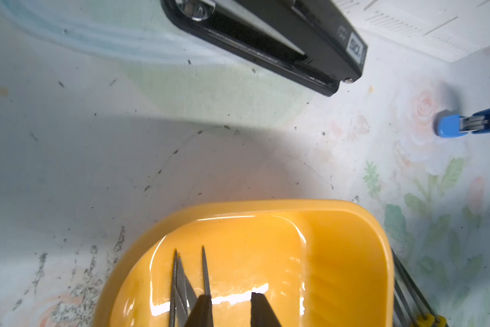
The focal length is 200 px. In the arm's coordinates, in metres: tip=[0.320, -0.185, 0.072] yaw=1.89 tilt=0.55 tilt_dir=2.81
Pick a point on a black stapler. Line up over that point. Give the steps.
Black stapler: at (286, 29)
Spot straight below the gripper: (203, 251)
Gap right in the image: about 0.045 m
Gap up in the image: about 0.137 m
Image right, in the arm's axes = (cos(yaw), sin(yaw)) = (cos(1.89), sin(1.89)) = (-0.314, 0.949)
Image up, in the arm's axes = (-sin(yaw), cos(yaw)) = (-0.949, -0.314)
Move = gap right * image right + gap up * image up = 0.045 * (-0.314, 0.949) + 0.137 * (-0.949, -0.314) = (-0.144, 0.000) m
Target = tip + move = (0.320, -0.185) + (-0.144, 0.000) = (0.176, -0.185) m
Length of the move = sqrt((-0.144)^2 + 0.000^2) = 0.144 m
Lined up to begin with (within 0.02 m)? 0.144 >= 0.02, so no
